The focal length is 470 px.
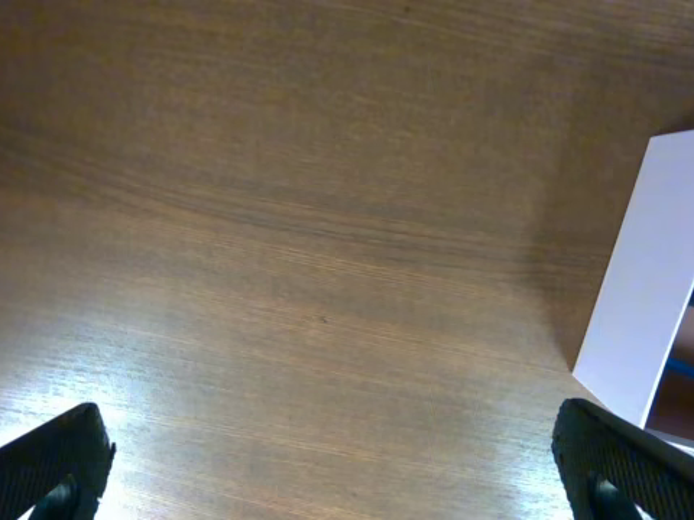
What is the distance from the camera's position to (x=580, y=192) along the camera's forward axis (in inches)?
13.95

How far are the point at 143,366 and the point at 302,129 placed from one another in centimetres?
23.9

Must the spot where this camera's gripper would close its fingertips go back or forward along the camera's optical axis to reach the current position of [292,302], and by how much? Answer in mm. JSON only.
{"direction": "forward", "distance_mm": 284}

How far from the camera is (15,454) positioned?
0.070 meters

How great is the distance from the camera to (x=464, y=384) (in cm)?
38.2

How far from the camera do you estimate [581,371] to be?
14.29 inches

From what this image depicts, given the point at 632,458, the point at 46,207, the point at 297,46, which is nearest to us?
the point at 632,458

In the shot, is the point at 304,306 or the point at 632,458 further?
the point at 304,306

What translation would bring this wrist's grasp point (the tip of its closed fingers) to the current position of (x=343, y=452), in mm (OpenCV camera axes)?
(0, 130, 301)

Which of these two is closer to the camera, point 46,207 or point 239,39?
point 239,39

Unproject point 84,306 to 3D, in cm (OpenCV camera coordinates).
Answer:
(-22.2, 4.0, 39.0)

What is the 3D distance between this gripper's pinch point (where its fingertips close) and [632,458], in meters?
0.052

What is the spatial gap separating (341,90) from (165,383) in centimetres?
28.1

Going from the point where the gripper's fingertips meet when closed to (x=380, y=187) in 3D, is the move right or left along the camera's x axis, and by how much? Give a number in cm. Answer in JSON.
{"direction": "right", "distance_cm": 2.9}

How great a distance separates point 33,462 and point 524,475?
1.322ft

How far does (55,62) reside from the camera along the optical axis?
0.361 meters

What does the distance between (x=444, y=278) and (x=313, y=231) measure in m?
0.109

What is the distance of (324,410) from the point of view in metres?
0.392

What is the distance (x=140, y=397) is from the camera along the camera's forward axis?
0.399 metres

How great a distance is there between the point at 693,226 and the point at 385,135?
20.6cm

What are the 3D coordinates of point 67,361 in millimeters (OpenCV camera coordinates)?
(-242, 88, 398)

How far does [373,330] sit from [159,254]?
0.605ft

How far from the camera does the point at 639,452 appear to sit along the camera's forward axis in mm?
71

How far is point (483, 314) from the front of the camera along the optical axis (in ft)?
1.221

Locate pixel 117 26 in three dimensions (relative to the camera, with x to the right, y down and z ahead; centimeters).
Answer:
(-17.6, -17.9, 35.5)

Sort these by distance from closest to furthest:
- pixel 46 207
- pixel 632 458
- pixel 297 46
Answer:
pixel 632 458 < pixel 297 46 < pixel 46 207

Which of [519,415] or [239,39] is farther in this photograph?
[519,415]
